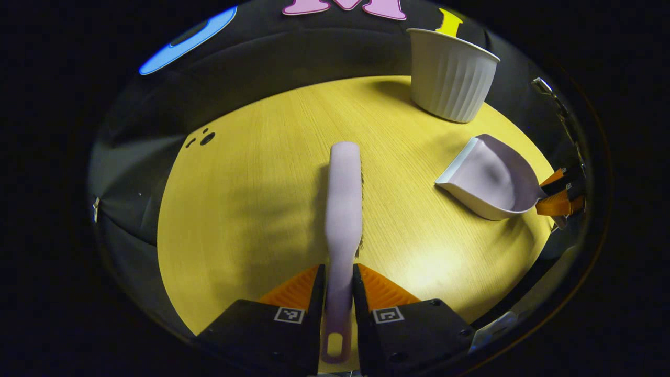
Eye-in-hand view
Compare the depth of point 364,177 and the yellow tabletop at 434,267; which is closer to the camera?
yellow tabletop at 434,267

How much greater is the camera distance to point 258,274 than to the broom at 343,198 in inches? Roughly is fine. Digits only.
1

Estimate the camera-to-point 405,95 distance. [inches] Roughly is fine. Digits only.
12

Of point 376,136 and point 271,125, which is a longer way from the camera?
point 271,125

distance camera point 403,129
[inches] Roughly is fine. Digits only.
10

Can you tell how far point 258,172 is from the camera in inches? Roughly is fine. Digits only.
9

